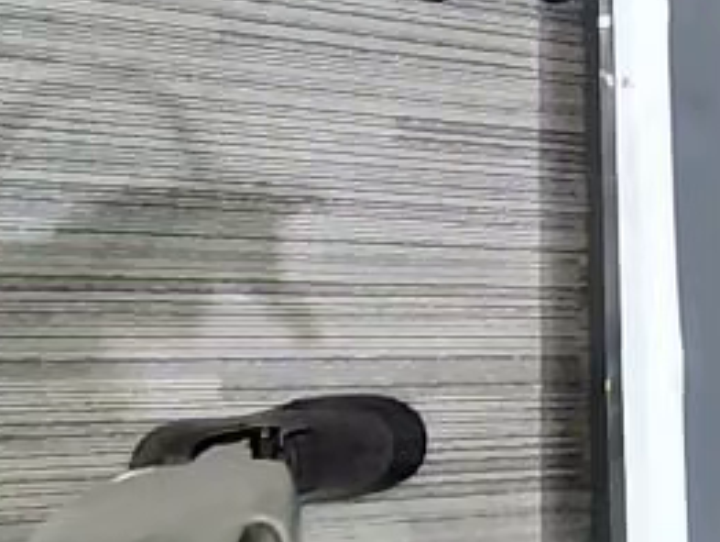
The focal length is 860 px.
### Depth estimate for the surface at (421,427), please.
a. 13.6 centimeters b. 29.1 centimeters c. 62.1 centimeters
c

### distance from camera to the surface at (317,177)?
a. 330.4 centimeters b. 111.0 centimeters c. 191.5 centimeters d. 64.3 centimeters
d

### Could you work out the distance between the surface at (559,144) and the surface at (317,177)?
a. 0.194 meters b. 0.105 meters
a

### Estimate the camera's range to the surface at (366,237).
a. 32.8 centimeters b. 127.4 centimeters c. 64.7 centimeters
c

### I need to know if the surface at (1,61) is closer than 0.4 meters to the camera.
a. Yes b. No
b

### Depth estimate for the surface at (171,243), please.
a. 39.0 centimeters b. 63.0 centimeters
b

